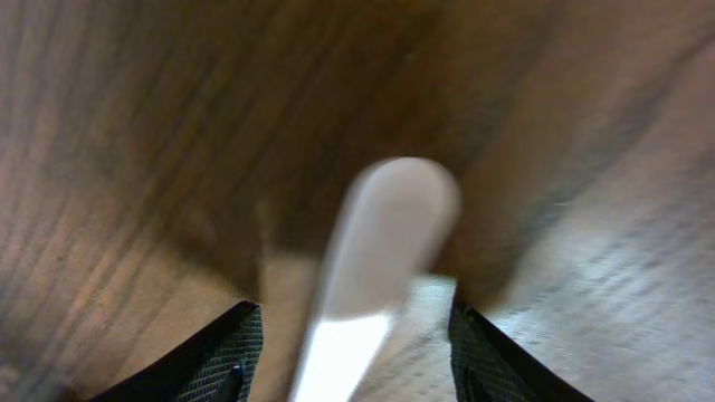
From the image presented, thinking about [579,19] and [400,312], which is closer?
[579,19]

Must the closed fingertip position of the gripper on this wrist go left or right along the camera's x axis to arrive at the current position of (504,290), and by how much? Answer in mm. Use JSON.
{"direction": "right", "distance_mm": 38}

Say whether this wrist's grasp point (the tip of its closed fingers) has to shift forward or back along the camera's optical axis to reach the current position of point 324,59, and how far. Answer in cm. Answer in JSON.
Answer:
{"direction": "back", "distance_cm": 1.9}

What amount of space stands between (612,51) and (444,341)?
0.256ft

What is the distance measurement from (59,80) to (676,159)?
0.455ft

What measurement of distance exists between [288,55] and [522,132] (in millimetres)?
52

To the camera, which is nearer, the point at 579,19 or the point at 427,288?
the point at 579,19

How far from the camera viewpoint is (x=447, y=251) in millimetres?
89

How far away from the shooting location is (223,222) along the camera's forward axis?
0.095 metres

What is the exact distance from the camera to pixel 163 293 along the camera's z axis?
10.8 cm

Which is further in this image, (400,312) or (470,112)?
(400,312)

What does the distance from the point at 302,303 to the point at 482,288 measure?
0.049 meters

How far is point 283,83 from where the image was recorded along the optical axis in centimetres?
7.9

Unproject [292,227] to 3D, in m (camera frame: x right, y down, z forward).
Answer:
(-0.016, 0.007, 0.093)

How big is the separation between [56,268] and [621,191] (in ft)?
0.510

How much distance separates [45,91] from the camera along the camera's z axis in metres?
0.088

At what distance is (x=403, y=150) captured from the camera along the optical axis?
3.17 inches

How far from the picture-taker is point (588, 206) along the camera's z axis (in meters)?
0.079

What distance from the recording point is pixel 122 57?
0.269ft

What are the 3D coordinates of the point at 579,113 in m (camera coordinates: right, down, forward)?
(0.045, -0.017, 0.072)

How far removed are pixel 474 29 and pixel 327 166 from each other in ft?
0.136

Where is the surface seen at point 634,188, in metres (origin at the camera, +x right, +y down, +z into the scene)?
(0.060, -0.002, 0.076)

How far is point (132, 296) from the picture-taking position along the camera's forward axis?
111 millimetres

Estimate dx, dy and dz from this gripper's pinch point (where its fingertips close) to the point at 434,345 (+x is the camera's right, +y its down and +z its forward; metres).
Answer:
(0.022, 0.006, 0.006)

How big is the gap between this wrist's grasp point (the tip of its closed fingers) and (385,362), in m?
0.020
